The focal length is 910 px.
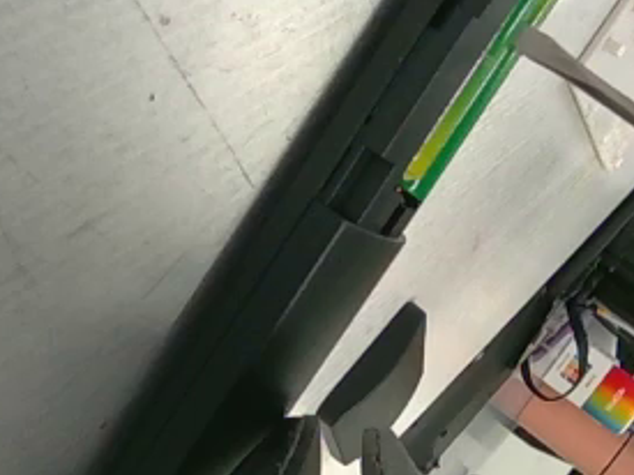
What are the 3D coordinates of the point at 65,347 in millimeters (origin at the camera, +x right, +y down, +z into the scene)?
(-28, 13, 103)

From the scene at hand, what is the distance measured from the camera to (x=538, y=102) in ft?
0.698

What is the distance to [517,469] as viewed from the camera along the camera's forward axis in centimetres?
289.0

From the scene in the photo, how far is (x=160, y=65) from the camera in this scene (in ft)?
0.287

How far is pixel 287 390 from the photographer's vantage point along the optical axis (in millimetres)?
140

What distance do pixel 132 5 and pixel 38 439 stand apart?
0.057 meters

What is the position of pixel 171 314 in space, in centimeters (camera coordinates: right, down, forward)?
(-1.9, 1.0, 12.0)

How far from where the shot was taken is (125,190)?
9.5cm

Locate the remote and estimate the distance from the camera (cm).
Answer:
(326, 213), 11.8 cm

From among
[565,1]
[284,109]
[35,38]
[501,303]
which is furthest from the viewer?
[501,303]

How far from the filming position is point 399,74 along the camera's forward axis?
120 millimetres

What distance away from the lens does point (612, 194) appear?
0.425m

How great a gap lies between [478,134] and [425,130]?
2.64 inches

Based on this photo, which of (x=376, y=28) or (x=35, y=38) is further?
(x=376, y=28)

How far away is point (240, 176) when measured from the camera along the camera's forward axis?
0.373ft

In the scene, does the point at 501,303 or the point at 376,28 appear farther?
the point at 501,303

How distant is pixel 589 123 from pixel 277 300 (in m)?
0.176
